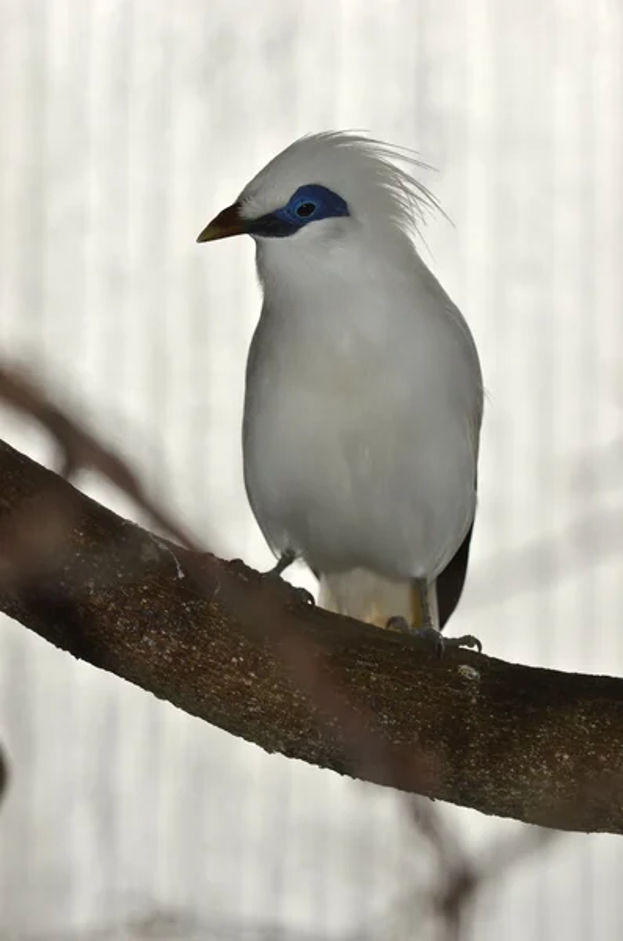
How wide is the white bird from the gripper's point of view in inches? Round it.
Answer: 3 in
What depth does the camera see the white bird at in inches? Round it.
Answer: 21 in
